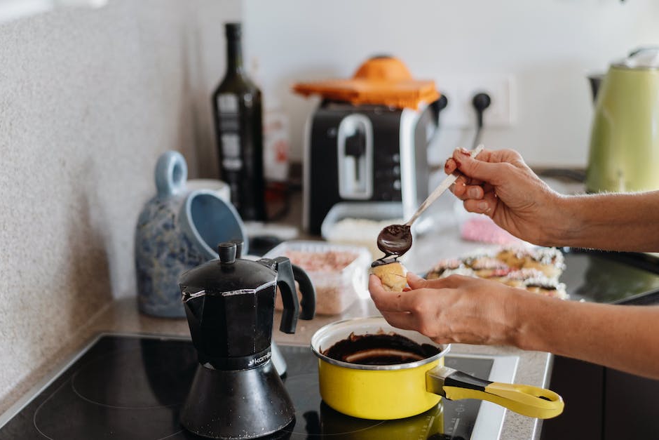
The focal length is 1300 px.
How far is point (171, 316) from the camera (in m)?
1.72
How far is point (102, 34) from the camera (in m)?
1.77
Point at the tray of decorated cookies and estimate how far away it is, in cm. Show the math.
Location: (511, 268)
Endpoints: (435, 264), (561, 271)
Apparent size = √((561 - 435)² + (271 - 264)²) = 126 px
Real size ≈ 17.0 cm
Distance = focal length × real size / apparent size = 1300 × 17.0 / 126 = 175.4 cm
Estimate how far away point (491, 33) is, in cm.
218.5
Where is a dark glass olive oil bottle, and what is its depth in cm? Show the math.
Location: (239, 132)
Endpoints: (229, 23), (247, 218)
Apparent size = √((247 - 229)² + (218 - 23)²) = 196 px
Real size ≈ 31.2 cm
Distance = focal length × real size / apparent size = 1300 × 31.2 / 196 = 206.9 cm
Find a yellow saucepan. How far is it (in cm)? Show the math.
Location: (411, 381)
Endpoints: (318, 364), (562, 406)
Apparent size = √((562 - 318)² + (406 - 364)²) = 248 px
Real size ≈ 27.1 cm
Distance = focal length × real size / apparent size = 1300 × 27.1 / 248 = 142.1 cm
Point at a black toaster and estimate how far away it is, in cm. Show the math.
Location: (365, 161)
Endpoints: (303, 187), (435, 130)
Apparent size = √((435 - 303)² + (187 - 130)²) = 144 px
Real size ≈ 21.9 cm
Distance = focal length × real size / apparent size = 1300 × 21.9 / 144 = 197.7 cm
